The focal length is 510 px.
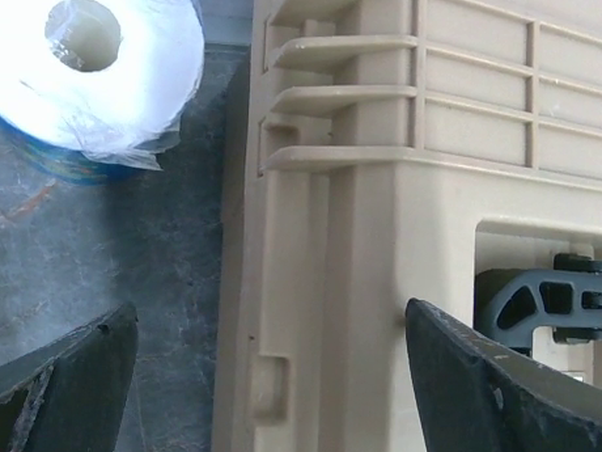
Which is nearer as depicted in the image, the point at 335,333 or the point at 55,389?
the point at 55,389

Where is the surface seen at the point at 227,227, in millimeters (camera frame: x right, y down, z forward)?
(-48, 1, 330)

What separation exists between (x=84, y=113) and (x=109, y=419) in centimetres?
15.6

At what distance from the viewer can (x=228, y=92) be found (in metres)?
0.36

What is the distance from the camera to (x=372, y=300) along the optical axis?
0.503ft

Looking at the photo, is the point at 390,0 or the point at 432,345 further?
the point at 390,0

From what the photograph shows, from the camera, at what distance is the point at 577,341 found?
18.8cm

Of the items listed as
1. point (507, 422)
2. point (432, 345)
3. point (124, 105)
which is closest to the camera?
point (507, 422)

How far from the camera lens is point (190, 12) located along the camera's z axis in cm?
26.1

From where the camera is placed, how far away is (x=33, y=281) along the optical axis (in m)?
0.31

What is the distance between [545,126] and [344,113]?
0.228 feet

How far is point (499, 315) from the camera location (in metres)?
0.17

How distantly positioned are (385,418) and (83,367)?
0.09 meters

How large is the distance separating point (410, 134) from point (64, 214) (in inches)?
9.67

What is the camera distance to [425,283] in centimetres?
15.6

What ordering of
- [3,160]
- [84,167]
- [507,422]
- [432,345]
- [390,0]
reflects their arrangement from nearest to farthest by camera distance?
[507,422]
[432,345]
[390,0]
[84,167]
[3,160]

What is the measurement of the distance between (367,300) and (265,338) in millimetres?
35

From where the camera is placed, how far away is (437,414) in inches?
4.75

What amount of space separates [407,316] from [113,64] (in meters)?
0.18

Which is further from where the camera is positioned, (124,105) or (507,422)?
(124,105)

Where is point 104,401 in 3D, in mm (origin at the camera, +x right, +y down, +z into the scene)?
(-47, 42, 117)

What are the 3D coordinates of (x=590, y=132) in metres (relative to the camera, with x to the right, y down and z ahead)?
(0.102, -0.032, 0.185)

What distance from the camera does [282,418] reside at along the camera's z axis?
0.541 feet
